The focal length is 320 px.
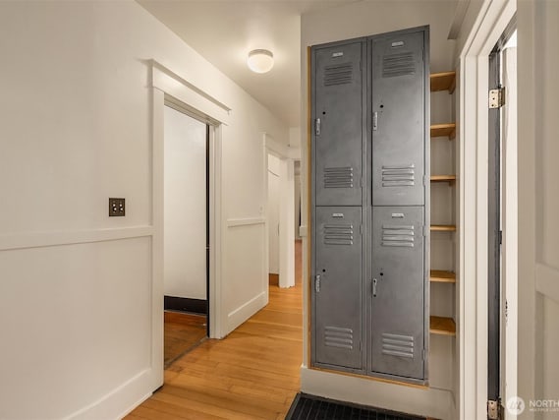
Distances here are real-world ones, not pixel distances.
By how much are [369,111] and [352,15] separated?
747mm

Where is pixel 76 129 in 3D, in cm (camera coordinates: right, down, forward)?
(-105, -42, 164)

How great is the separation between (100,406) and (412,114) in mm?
2368

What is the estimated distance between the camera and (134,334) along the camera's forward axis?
203 cm

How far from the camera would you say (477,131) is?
5.34 ft

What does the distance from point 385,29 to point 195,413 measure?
8.75ft

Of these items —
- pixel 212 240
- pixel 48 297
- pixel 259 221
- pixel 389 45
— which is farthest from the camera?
pixel 259 221

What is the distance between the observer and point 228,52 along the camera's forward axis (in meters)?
2.64

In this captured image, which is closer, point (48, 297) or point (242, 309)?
point (48, 297)

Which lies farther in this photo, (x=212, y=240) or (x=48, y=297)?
(x=212, y=240)

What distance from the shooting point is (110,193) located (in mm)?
1845

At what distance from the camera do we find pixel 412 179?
1765mm

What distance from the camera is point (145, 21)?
2093 millimetres

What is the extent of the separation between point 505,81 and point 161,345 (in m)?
2.65

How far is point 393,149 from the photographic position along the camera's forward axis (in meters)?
1.79

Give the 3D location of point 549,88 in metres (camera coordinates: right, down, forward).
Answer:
(0.60, -0.27, 0.70)

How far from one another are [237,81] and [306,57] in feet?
4.04

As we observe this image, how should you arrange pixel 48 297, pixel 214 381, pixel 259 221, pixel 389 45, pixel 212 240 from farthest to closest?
pixel 259 221
pixel 212 240
pixel 214 381
pixel 389 45
pixel 48 297

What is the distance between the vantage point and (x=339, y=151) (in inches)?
75.3

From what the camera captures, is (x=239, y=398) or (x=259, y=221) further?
(x=259, y=221)

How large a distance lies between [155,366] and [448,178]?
2220 millimetres

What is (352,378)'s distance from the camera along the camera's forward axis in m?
2.01

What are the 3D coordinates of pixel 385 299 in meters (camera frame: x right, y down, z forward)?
(0.61, 0.52, 1.82)
